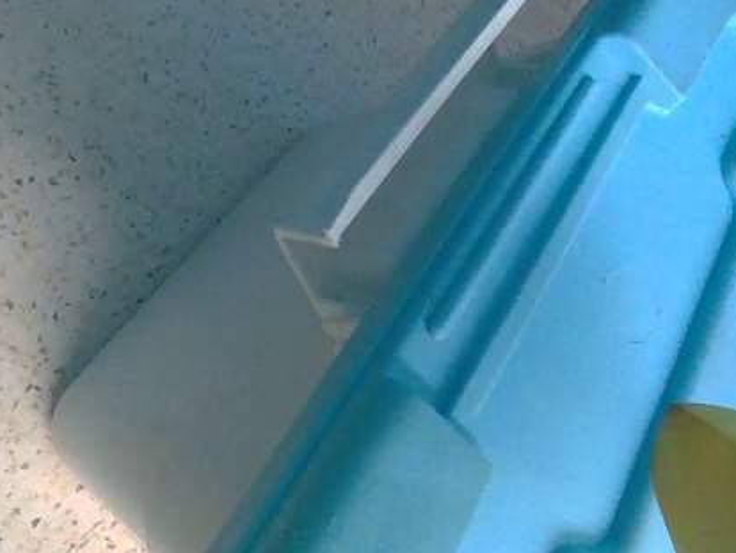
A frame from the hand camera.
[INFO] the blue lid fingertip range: 10cm.
